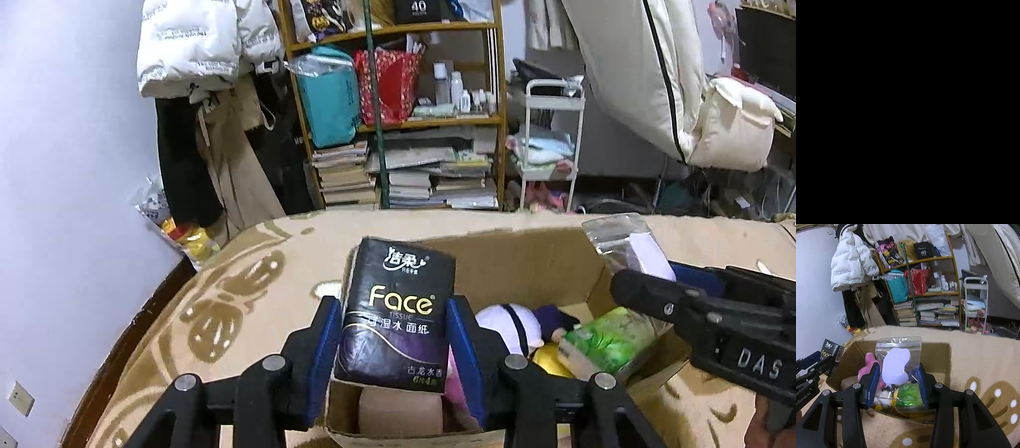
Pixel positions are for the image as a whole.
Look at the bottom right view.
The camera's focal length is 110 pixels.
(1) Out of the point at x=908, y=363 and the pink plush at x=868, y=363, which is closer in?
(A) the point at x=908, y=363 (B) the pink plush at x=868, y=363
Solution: (A) the point at x=908, y=363
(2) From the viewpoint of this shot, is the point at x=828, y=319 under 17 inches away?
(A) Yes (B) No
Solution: (B) No
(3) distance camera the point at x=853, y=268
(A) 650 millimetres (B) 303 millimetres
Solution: (A) 650 millimetres
